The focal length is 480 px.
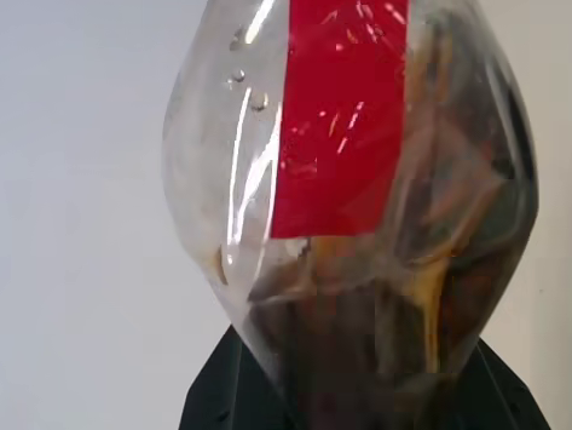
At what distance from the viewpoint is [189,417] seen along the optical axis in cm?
6.3

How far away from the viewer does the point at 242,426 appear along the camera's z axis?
6.1cm

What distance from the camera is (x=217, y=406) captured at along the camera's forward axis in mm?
64

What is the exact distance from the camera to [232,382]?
68 millimetres

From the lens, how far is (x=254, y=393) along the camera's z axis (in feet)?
0.22

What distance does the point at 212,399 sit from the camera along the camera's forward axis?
6.6 centimetres

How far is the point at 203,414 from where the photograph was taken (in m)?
0.06

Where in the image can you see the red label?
(344, 86)
